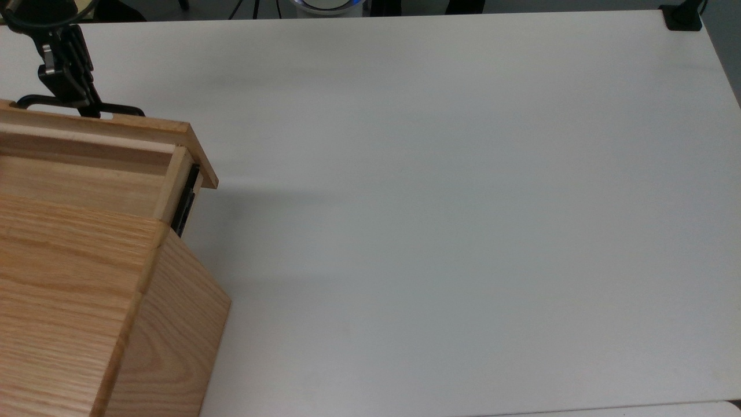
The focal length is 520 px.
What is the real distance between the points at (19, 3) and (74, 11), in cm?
5.5
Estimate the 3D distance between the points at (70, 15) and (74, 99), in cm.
10.5
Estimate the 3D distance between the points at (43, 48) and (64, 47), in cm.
2.6
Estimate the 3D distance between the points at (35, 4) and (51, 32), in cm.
3.5
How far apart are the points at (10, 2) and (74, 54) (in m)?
0.082
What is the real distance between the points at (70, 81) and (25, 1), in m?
0.089
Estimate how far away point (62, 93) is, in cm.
60.6
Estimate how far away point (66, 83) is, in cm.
58.7
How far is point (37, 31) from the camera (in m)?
0.560
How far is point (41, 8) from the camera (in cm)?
54.9
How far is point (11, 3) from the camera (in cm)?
53.8
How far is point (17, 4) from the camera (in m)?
0.539
